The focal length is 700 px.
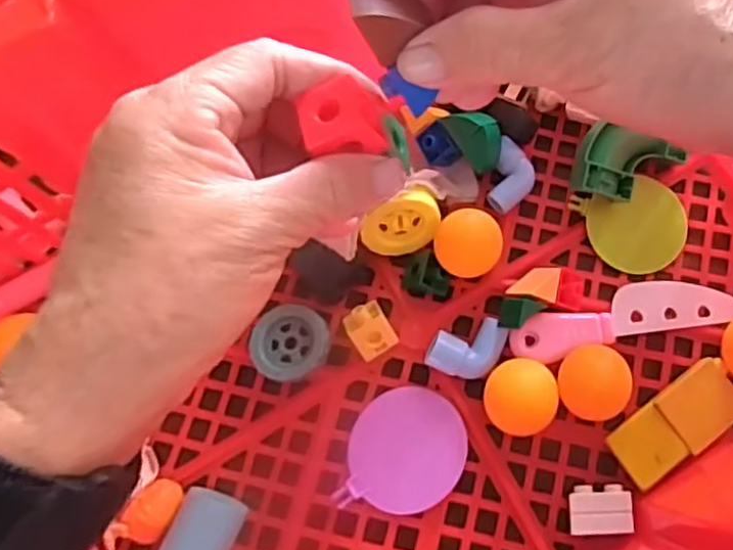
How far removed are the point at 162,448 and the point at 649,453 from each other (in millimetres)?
248

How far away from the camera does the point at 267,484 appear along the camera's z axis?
39.2 centimetres

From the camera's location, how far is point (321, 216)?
0.216 metres

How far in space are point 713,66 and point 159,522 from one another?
1.068 ft

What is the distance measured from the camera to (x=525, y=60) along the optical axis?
0.179m

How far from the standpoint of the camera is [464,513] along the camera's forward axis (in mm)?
364

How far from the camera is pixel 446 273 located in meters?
0.388

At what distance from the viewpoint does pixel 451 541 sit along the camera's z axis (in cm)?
36.2

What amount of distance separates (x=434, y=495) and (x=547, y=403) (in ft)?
0.231

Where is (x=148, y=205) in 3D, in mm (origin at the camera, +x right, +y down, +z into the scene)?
(-53, -20, 197)

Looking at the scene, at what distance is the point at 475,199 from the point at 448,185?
2.0 cm

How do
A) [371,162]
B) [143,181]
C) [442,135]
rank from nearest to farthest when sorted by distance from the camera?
[143,181]
[371,162]
[442,135]

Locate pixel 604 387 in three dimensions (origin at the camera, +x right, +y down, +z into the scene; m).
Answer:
(0.119, 0.056, 0.341)

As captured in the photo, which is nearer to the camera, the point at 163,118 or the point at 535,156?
the point at 163,118

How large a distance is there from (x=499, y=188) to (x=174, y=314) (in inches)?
9.24

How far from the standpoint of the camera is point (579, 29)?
0.170 meters

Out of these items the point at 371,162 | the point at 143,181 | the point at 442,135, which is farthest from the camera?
the point at 442,135

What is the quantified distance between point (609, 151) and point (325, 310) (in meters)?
0.181

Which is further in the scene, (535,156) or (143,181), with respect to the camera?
(535,156)

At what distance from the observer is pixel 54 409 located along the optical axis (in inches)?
7.78

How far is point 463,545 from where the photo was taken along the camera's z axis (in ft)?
1.181

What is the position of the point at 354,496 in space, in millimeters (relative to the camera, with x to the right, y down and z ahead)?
(-1, 104, 370)
